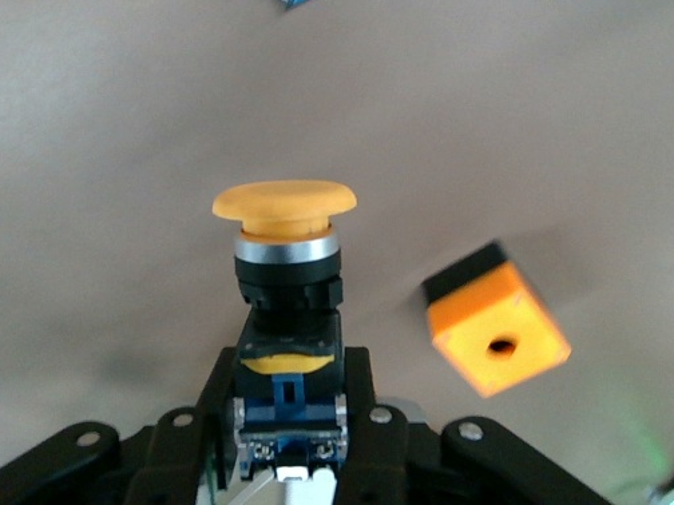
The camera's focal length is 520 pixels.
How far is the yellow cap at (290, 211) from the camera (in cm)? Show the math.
Physical size: about 3.6 cm
Opposite edges: (213, 211), (344, 211)
Size in pixels = 344 - 213 = 131 px
Distance = focal length * physical size / size in pixels = 520 * 3.6 / 131 = 14.3 cm
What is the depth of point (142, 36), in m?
0.333
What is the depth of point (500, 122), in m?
0.358
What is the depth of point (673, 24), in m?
0.323
